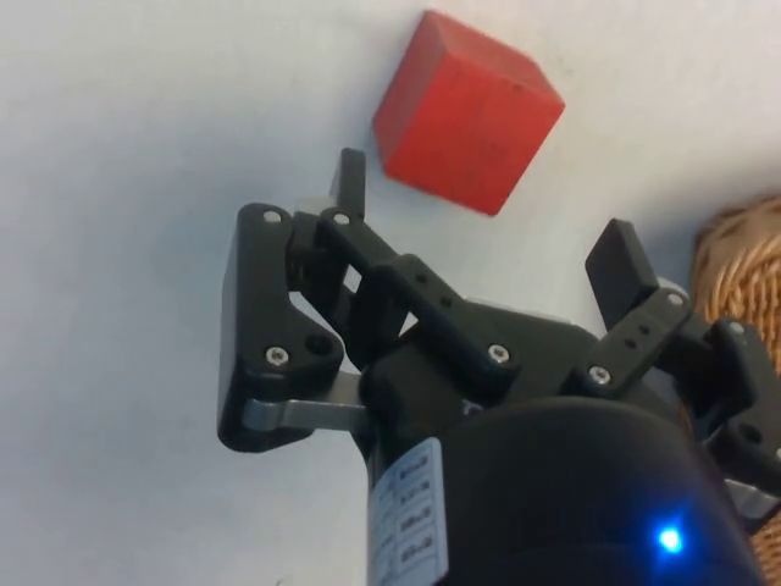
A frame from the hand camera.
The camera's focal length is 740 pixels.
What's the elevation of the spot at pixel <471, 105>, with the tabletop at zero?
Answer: ~5 centimeters.
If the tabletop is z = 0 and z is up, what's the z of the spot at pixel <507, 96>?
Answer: ~5 centimeters.
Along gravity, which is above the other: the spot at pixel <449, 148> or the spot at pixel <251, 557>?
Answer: The spot at pixel <449, 148>.
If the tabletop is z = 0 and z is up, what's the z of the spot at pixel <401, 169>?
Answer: ~5 centimeters.
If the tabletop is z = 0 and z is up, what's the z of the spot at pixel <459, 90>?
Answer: ~5 centimeters.
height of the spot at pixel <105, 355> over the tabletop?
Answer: ~0 centimeters.
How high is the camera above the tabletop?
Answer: ~29 centimeters.
